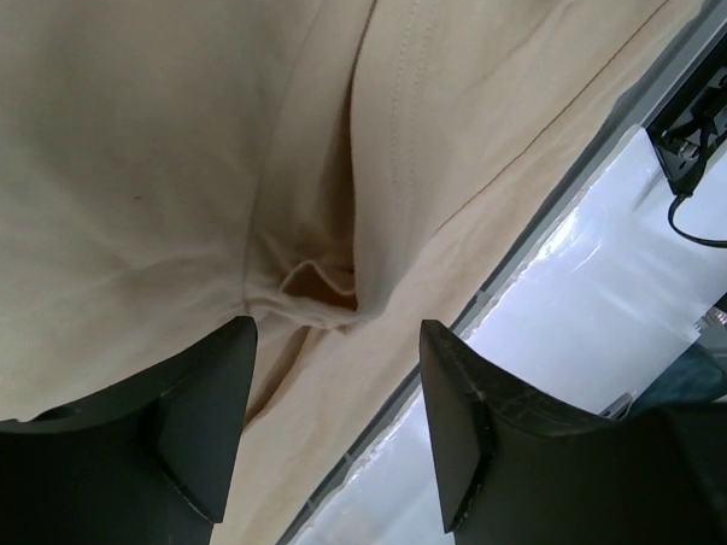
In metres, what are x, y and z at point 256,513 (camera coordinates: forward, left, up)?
(0.298, 0.069, -0.154)

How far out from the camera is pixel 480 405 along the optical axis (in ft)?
0.264

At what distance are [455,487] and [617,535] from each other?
0.056 m

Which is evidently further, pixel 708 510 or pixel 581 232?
pixel 581 232

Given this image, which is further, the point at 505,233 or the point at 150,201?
the point at 505,233

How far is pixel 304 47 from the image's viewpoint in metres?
0.137

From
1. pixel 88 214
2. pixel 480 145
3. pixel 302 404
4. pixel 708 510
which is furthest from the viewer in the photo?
pixel 302 404

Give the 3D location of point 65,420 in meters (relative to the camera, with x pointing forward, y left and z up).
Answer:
(0.068, 0.044, -0.022)

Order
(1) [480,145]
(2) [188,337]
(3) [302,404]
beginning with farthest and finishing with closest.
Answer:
1. (3) [302,404]
2. (1) [480,145]
3. (2) [188,337]

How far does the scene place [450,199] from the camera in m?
0.210

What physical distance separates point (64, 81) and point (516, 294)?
27.0 cm

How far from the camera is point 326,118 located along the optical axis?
0.496 ft

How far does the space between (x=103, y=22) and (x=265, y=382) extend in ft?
0.522

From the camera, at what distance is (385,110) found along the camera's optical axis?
0.512 feet

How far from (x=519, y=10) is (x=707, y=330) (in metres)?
0.734

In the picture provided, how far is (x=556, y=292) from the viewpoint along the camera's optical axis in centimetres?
34.1

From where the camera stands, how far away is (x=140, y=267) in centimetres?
15.1

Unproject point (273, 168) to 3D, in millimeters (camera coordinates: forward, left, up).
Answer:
(148, 28, 33)

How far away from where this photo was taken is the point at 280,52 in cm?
13.5

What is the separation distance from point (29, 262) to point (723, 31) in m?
0.347

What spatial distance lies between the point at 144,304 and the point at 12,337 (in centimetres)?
3.9

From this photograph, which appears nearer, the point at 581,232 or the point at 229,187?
the point at 229,187

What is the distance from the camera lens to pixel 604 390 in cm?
58.9
